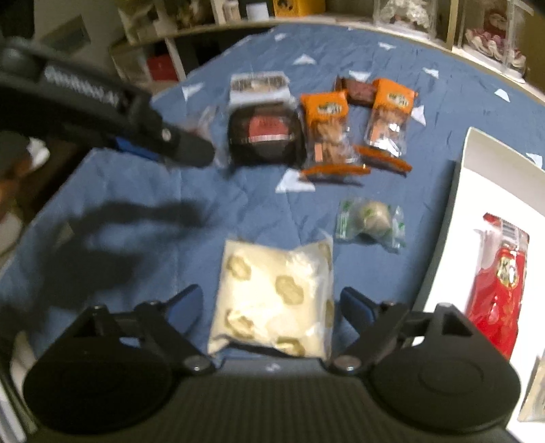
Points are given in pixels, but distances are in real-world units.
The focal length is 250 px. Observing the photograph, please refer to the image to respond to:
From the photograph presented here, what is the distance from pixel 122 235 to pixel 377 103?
0.304 meters

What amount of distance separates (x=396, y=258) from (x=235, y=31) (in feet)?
2.874

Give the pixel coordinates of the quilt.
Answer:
[136,190]

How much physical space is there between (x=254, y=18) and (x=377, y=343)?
2.857 ft

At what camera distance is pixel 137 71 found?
1.122m

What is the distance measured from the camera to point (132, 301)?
0.606ft

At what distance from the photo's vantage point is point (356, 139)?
10.07 inches

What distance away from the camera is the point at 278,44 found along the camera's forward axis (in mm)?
404

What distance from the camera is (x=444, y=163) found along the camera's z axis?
23.0 cm

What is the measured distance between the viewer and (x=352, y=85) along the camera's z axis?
0.943ft

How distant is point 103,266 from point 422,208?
12.08 inches

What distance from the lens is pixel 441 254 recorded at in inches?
5.33

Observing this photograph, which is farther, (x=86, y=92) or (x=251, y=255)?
(x=251, y=255)

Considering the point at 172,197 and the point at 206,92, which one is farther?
the point at 206,92

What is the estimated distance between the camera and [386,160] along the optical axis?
227 mm

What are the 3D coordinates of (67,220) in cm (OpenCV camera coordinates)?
(-25.1, -1.4, 23.5)

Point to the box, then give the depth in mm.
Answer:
(477, 177), 213 mm

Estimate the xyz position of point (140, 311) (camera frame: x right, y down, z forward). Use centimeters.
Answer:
(-5.0, 3.0, 8.3)

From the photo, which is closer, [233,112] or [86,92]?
[86,92]
